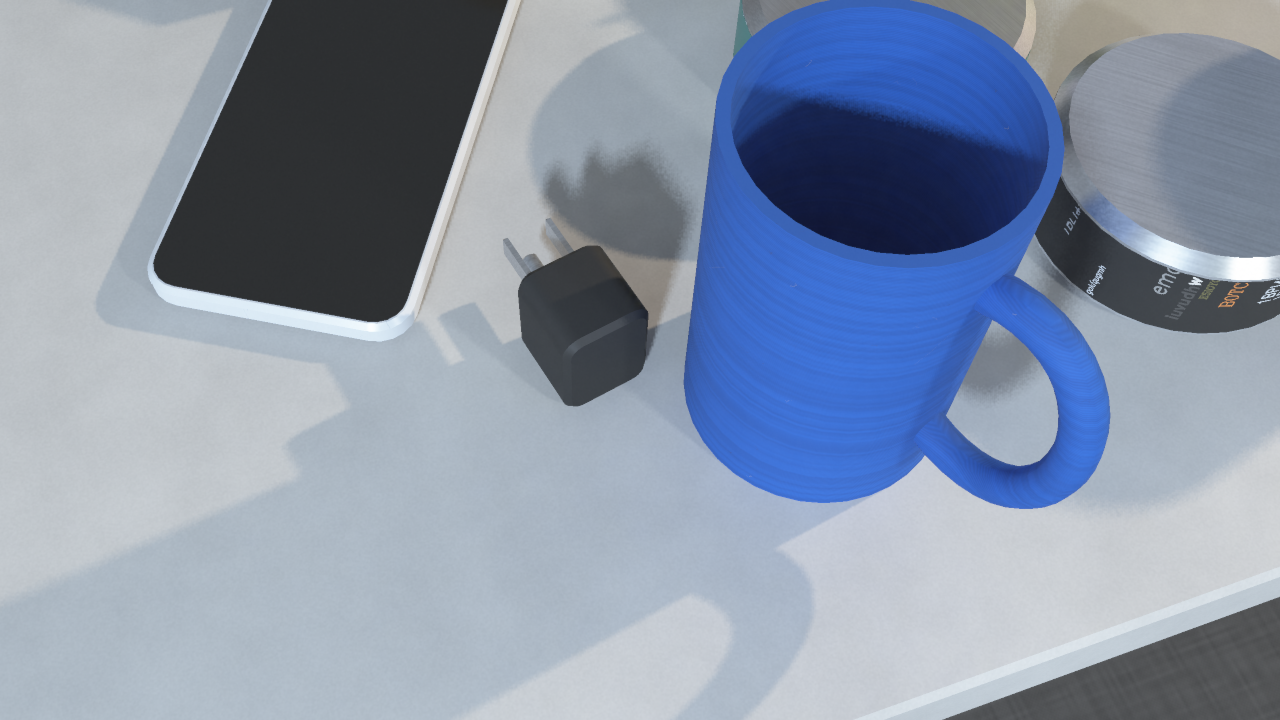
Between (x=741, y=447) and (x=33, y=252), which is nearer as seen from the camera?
(x=741, y=447)

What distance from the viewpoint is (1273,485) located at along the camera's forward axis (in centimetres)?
34.8

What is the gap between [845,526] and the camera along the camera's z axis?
0.338 meters

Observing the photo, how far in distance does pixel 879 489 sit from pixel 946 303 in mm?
90

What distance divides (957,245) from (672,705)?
0.423 feet

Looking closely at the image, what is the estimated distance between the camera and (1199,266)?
1.123 ft

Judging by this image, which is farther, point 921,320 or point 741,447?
point 741,447

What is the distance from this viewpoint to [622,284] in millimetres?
335

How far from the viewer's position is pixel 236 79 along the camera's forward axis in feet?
1.296

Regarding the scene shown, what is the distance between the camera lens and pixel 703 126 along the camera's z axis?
0.402 metres

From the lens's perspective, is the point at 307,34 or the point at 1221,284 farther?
the point at 307,34

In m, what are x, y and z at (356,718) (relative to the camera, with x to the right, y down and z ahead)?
(-0.065, 0.083, 0.310)

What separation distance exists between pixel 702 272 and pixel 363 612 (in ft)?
0.379

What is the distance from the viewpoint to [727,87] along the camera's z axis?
0.271 metres

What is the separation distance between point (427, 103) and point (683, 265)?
3.55 inches

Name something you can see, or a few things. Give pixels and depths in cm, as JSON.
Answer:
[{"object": "mug", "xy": [862, 330], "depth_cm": 26.9}]

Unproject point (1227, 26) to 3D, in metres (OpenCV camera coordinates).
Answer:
(0.188, -0.107, 0.430)

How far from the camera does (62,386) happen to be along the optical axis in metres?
0.351
